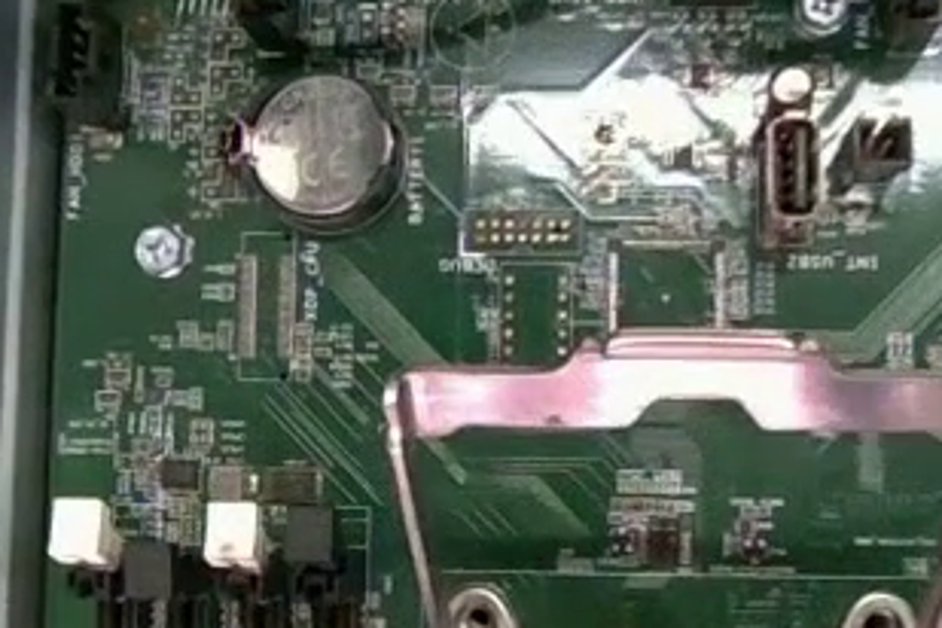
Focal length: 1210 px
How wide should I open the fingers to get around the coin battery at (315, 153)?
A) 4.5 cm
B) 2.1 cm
B)

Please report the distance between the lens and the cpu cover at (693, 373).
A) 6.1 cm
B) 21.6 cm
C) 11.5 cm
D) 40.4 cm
C)

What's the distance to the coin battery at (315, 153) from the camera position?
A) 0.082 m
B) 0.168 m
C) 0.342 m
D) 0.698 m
B)

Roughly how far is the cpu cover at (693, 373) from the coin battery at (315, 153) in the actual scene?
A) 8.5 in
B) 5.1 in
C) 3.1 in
C)

